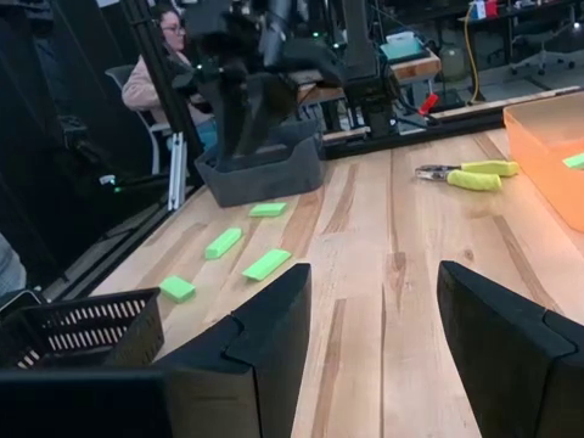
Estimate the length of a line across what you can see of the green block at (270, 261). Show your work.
Real span ~ 5.2 cm
Opposite edges: (250, 278), (284, 250)
Span in pixels = sqrt((284 - 250)**2 + (278 - 250)**2) = 44 px
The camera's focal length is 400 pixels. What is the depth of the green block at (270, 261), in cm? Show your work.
Depth = focal length * real span / span in pixels = 400 * 5.2 / 44 = 47.3 cm
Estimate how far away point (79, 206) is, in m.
2.894
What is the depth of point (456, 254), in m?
0.388
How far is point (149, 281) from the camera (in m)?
0.481
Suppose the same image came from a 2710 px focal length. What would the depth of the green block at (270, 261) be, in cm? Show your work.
Depth = focal length * real span / span in pixels = 2710 * 5.2 / 44 = 320.3 cm
